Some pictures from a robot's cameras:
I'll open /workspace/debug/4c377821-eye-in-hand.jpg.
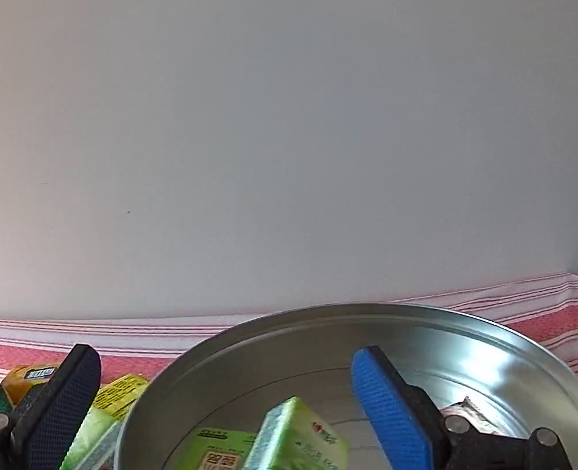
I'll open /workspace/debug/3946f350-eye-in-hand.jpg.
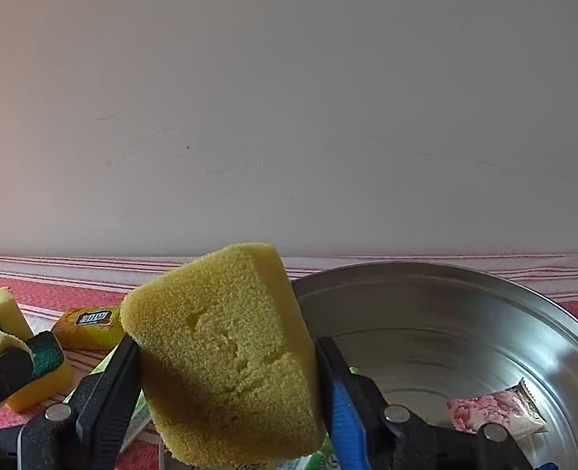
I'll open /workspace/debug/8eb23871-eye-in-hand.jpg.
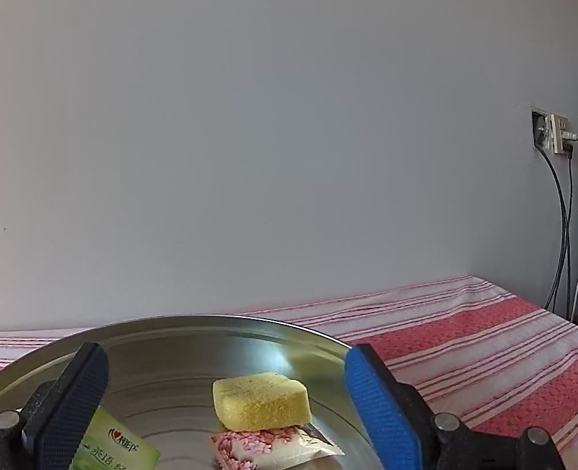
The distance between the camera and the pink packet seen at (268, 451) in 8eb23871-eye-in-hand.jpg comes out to 17.8 centimetres.
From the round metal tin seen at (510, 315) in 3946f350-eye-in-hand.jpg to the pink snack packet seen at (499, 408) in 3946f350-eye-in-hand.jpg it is 7.8 centimetres.
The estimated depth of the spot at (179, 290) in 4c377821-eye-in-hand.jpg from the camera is 42.2 centimetres.
